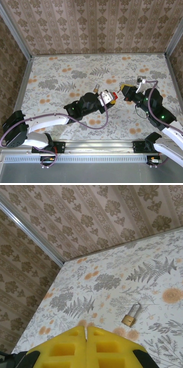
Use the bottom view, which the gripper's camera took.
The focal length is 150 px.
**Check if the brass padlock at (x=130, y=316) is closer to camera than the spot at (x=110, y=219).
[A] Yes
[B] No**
[A] Yes

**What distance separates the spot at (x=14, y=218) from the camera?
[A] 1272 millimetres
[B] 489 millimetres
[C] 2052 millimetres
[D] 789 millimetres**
[D] 789 millimetres

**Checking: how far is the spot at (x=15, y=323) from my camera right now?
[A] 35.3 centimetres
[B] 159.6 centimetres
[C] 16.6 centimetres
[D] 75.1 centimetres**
[D] 75.1 centimetres

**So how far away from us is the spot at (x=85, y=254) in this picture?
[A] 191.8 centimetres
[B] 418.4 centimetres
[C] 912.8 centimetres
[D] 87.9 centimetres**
[D] 87.9 centimetres

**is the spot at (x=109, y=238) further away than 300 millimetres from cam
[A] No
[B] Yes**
[B] Yes

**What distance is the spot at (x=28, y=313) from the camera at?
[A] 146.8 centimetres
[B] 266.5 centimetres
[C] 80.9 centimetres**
[C] 80.9 centimetres

